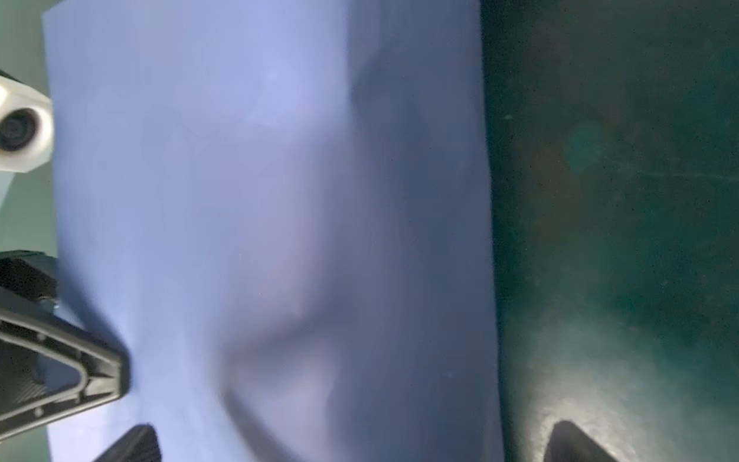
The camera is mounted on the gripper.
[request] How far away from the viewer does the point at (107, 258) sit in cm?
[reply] It's about 13.6 centimeters away.
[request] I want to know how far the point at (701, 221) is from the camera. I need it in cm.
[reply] Its depth is about 12.2 centimeters.
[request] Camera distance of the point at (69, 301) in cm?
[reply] 14.9 centimeters, roughly.
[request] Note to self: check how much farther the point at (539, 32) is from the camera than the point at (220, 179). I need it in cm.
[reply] The point at (539, 32) sits 4.4 centimeters further back.
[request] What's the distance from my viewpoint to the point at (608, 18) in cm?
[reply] I'd say 12.8 centimeters.
